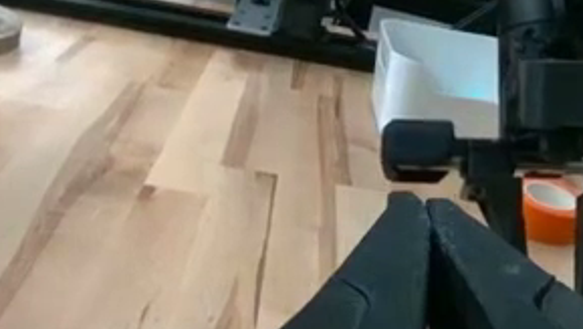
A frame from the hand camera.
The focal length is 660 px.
What's the z-distance of point [305, 299] from the camera?
1) 0.619 m 2) 0.383 m 3) 1.003 m 4) 1.624 m
Answer:
2
Which sits further from the lens, point [473, 319] or point [404, 140]?
1) point [404, 140] 2) point [473, 319]
Answer:
1
Please tell me the depth of point [547, 5] as seen from the camera.
1) 0.168 m 2) 0.322 m
Answer:
2
Which of point [91, 158] and point [287, 49] is at the greater distance from the camera?
1) point [287, 49] 2) point [91, 158]
Answer:
1
Estimate the camera's range to point [111, 124].
1) 0.529 m 2) 2.071 m 3) 0.267 m 4) 1.047 m
Answer:
1
Next, the distance between point [473, 319] and point [305, 299].
1) 0.316 m 2) 0.098 m 3) 0.214 m 4) 0.144 m
Answer:
1
